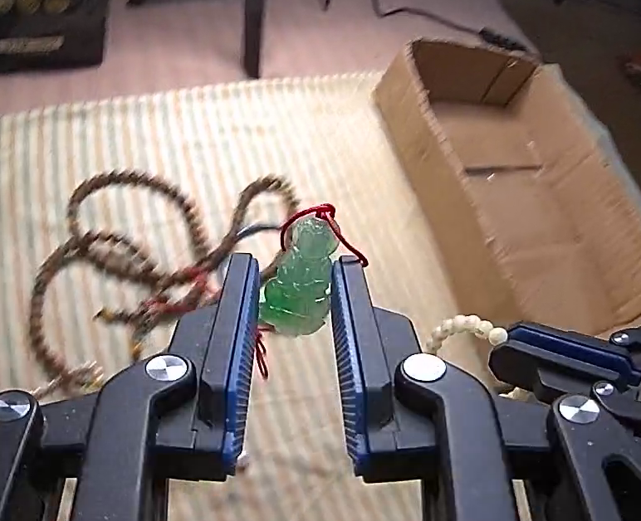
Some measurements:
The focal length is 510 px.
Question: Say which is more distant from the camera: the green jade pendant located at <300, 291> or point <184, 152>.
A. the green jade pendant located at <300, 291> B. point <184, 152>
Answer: B. point <184, 152>

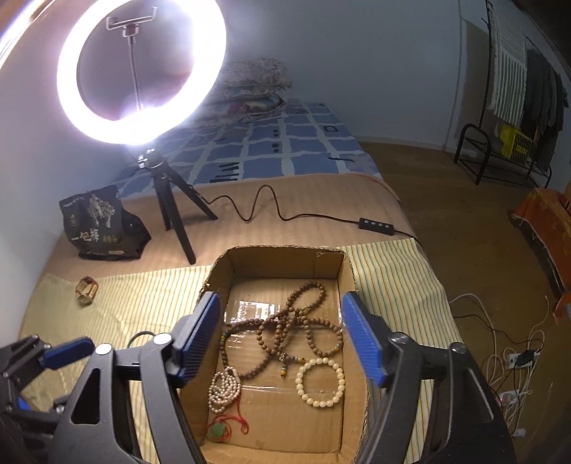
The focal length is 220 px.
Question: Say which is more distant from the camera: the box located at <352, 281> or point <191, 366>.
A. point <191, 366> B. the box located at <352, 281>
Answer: B. the box located at <352, 281>

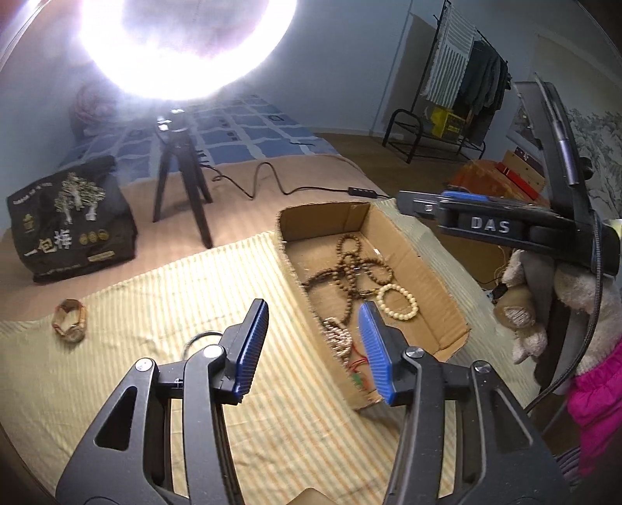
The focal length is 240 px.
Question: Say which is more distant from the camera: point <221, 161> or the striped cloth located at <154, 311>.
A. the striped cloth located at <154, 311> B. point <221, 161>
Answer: B. point <221, 161>

